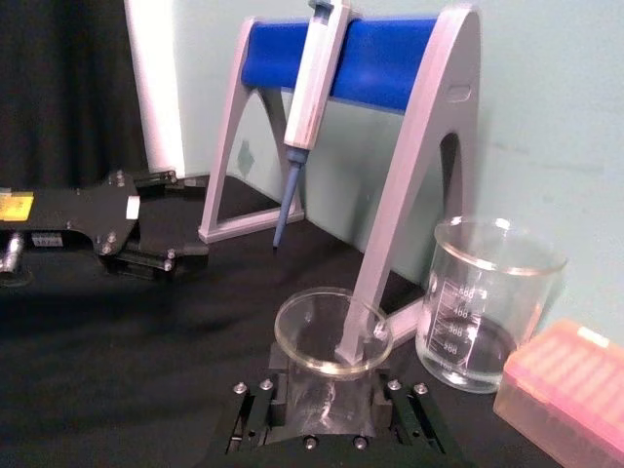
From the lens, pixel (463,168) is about 31.2 centimetres away.
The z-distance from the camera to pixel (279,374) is 14.1 centimetres.
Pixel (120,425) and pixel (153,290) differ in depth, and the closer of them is pixel (120,425).
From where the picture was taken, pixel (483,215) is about 36.5 centimetres away.
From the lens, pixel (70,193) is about 28.6 centimetres away.
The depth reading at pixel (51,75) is 75.5 centimetres.
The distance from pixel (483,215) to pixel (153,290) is 34.6 centimetres.
